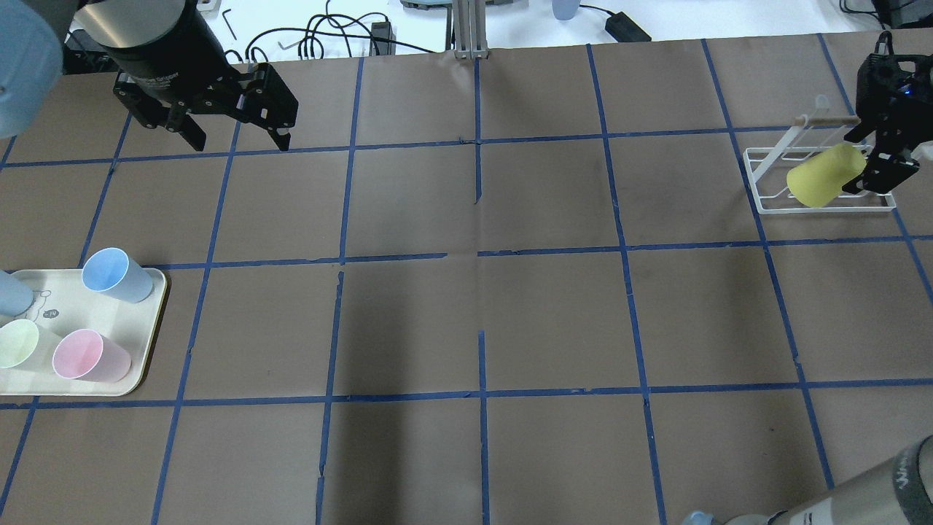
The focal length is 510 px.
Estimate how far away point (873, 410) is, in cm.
74.6
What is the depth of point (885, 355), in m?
0.780
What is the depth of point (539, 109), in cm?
100.3
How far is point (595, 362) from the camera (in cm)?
79.8
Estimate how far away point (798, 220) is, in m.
0.873
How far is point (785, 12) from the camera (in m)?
1.175
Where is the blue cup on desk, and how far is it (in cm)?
(563, 9), 118.3 cm
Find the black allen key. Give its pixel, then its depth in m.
(224, 12), 1.289 m
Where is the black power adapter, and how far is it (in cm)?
(618, 25), 116.2 cm
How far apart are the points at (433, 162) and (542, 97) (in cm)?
26.1
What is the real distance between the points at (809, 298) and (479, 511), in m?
0.618
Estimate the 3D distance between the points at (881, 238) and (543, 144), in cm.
59.4
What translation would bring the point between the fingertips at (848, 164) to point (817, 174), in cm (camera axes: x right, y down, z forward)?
-3.4, 1.2, 1.8
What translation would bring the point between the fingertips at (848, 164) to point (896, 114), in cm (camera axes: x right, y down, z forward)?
-3.2, -3.8, -12.0
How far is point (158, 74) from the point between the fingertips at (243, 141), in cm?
14.8
